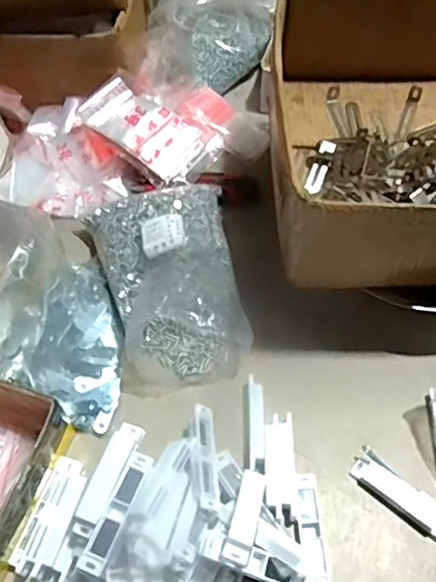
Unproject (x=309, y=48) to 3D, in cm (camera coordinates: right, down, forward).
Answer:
(10.3, -27.2, 67.6)

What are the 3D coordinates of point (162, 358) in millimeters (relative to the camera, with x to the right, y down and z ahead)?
(-56, 69, 615)

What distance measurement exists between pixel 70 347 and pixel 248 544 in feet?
0.838

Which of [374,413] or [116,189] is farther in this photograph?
[116,189]

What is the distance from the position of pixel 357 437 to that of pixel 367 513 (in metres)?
0.069

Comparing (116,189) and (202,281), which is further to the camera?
(116,189)

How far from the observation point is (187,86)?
0.796 m

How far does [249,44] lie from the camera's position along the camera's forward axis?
0.810m

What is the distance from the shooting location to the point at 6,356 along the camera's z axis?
23.42 inches

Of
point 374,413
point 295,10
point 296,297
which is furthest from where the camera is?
point 296,297

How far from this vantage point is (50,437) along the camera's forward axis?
51.7 centimetres

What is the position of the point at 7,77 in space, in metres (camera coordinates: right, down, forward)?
(-0.267, -0.270, 0.774)

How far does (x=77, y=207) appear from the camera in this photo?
0.721m

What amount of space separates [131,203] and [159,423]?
23.7cm

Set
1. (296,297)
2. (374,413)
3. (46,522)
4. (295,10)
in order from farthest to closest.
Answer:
(296,297) > (295,10) > (374,413) > (46,522)

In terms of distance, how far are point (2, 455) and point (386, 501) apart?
344mm

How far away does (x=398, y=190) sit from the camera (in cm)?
60.3

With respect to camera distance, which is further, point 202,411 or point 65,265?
point 65,265

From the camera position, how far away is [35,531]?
0.500 meters

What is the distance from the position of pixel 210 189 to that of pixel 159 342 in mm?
199

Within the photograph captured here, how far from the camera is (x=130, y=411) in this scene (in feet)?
1.933

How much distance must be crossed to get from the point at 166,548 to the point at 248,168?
48.5 centimetres

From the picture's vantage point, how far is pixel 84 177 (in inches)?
28.58
